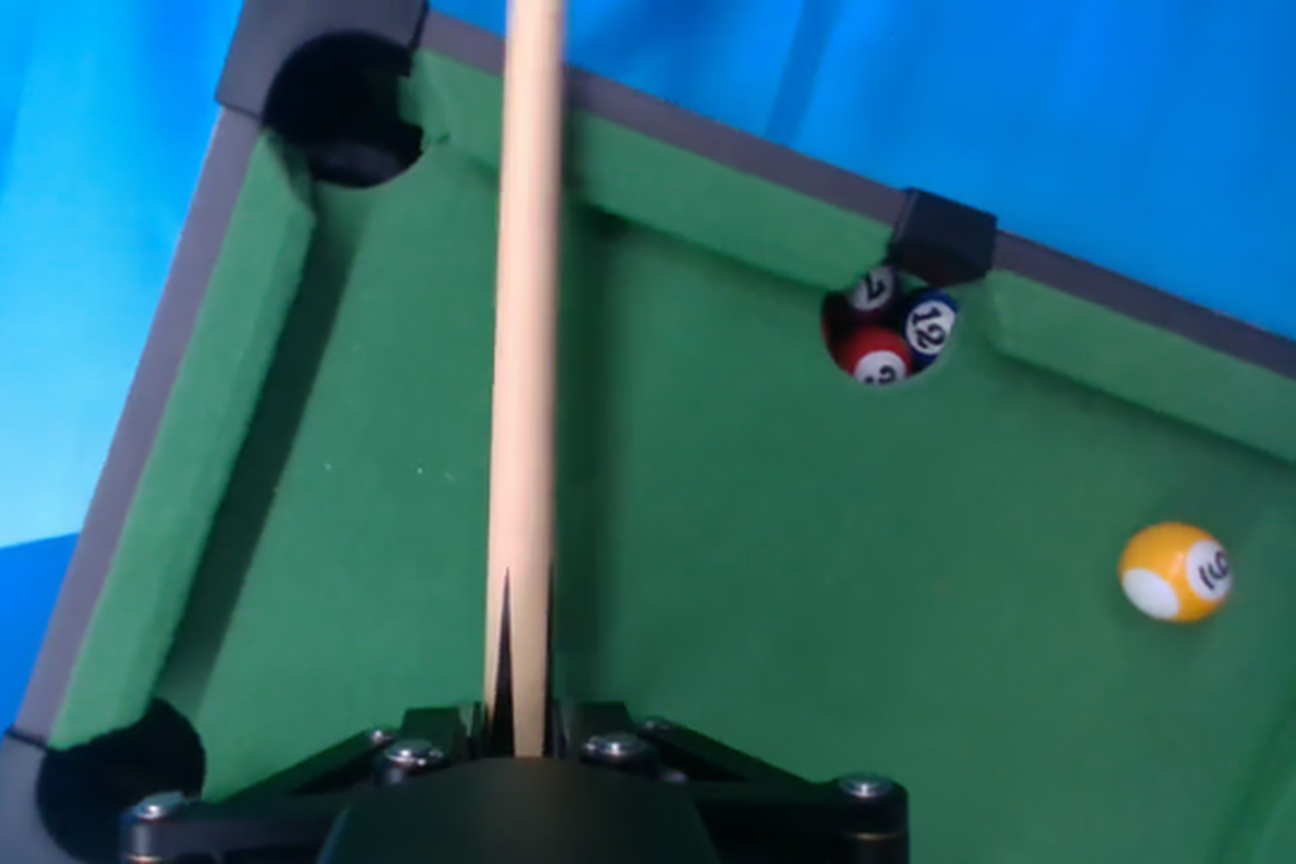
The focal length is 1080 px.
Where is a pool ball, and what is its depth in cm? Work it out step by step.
Position in the image: (1177, 567)
Endpoints: (1140, 609), (1211, 538)
Apparent size = √((1211 − 1140)² + (609 − 538)²) = 100 px
Actual size ≈ 2.5 cm
Depth = focal length × actual size ÷ apparent size = 1080 × 2.5 ÷ 100 = 27.0 cm
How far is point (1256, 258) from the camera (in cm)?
34.4
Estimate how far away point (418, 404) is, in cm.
27.9
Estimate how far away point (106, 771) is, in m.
0.283
